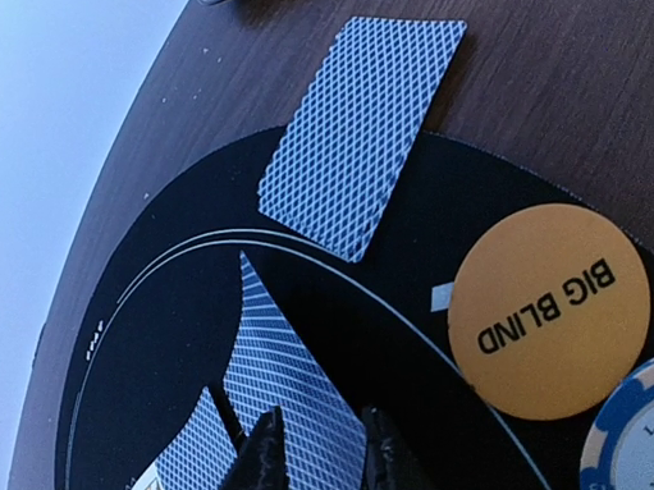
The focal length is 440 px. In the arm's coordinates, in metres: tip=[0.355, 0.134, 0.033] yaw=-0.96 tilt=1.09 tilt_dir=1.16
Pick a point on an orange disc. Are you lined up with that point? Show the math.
Orange disc: pixel (548, 315)
Spot straight below the gripper: (385, 422)
Gap right in the picture: about 0.048 m
Gap up in the picture: about 0.021 m
Picture right, in the arm's axes = (cos(yaw), sin(yaw)) = (cos(-0.96), sin(-0.96)) = (0.574, -0.819)
Picture up, in the arm's axes = (-sin(yaw), cos(yaw)) = (0.819, 0.574)
Move = gap right * picture right + gap up * picture up = 0.048 * (0.574, -0.819) + 0.021 * (0.819, 0.574) = (0.045, -0.027) m
Goal = tip + move = (0.355, 0.134) + (0.045, -0.027) = (0.400, 0.107) m
Length of the move = sqrt(0.045^2 + (-0.027)^2) = 0.052 m
Lined up (within 0.02 m)? 0.052 >= 0.02, so no
